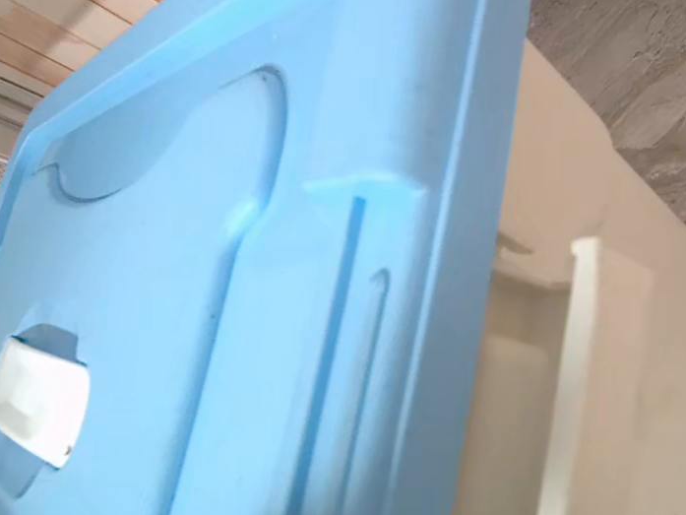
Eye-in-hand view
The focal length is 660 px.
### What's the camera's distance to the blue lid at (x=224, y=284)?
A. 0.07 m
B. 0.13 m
B. 0.13 m

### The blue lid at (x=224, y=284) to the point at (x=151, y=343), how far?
0.03 m

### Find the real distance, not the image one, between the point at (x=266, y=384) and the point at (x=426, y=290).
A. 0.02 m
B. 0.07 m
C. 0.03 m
C. 0.03 m

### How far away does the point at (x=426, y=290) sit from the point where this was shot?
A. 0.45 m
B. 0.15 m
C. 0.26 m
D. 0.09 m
D. 0.09 m

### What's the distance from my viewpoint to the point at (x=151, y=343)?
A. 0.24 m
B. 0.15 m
B. 0.15 m

